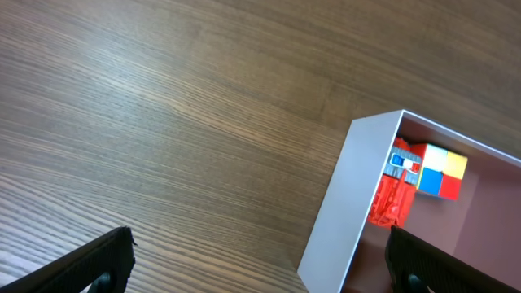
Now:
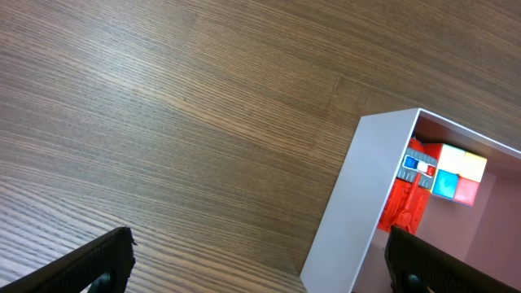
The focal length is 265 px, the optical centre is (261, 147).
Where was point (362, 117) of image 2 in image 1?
[353, 120]
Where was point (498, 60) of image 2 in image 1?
[476, 69]
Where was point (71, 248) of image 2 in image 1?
[77, 246]
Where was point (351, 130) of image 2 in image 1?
[343, 133]
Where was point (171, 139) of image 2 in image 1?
[175, 141]
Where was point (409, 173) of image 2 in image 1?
[395, 170]
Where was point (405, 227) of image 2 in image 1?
[394, 220]
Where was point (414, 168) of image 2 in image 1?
[400, 165]
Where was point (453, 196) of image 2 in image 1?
[438, 192]
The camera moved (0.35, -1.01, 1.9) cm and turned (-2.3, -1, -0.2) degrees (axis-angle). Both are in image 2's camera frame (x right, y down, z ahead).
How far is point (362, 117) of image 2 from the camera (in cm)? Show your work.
Same point in image 1: (353, 120)
Lens distortion: small
Corrected for the turn = (353, 120) rotated by (2.3, 1, 0.2) degrees = (359, 109)
Shift in y = 109 - 117 = -8 px, too small to triangulate
Depth by eye ~ 28.7 cm
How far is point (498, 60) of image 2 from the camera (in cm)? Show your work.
Same point in image 1: (476, 69)
Lens distortion: small
Corrected for the turn = (476, 69) rotated by (2.3, 1, 0.2) degrees = (487, 57)
Shift in x = 487 - 498 = -11 px
Pixels from centre = 487 - 261 = 226 px
Depth = (focal length * move right - pixels from centre * move ahead) / shift = (265 * 0.35 - 226 * 1.9) / (-11) = (92.75 - 429.4) / (-11) = -336.65 / (-11) = 30.6 cm
